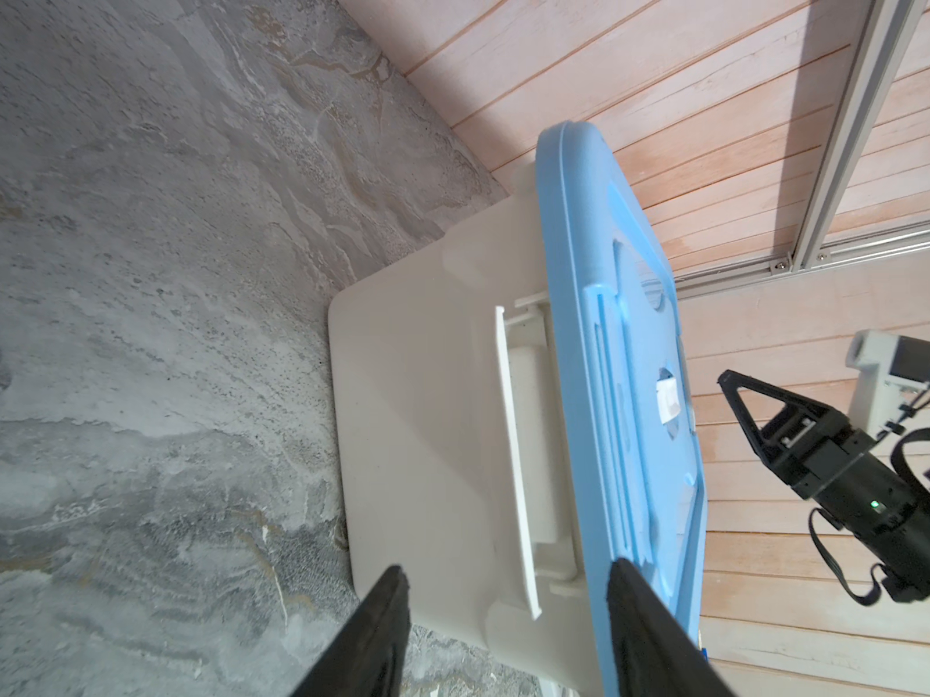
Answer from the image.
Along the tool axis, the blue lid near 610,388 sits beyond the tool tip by 64 mm.
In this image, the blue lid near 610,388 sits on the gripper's right.
